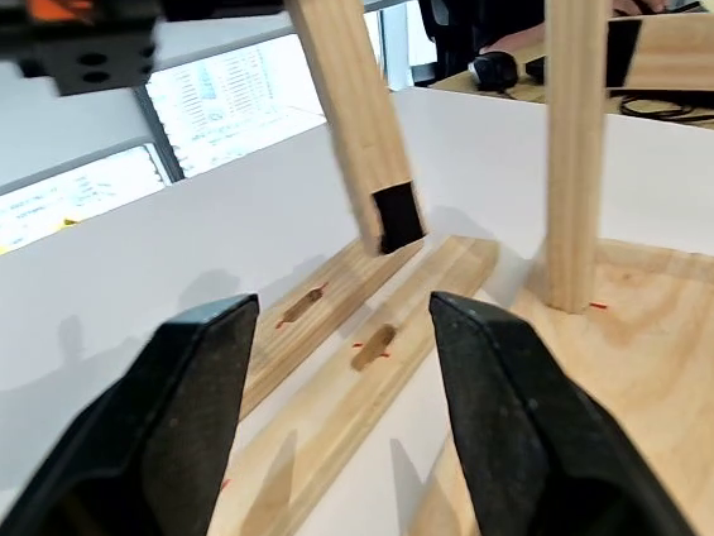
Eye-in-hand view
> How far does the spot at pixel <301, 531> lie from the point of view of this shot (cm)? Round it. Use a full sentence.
The spot at pixel <301, 531> sits 15 centimeters from the camera.
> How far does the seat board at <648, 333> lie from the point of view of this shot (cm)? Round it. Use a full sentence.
The seat board at <648, 333> sits 18 centimeters from the camera.
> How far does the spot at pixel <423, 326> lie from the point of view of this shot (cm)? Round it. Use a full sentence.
The spot at pixel <423, 326> sits 21 centimeters from the camera.
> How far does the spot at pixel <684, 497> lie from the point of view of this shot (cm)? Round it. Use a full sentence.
The spot at pixel <684, 497> sits 13 centimeters from the camera.
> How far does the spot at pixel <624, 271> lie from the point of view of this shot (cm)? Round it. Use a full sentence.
The spot at pixel <624, 271> sits 21 centimeters from the camera.
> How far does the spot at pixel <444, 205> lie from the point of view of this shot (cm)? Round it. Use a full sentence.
The spot at pixel <444, 205> sits 34 centimeters from the camera.
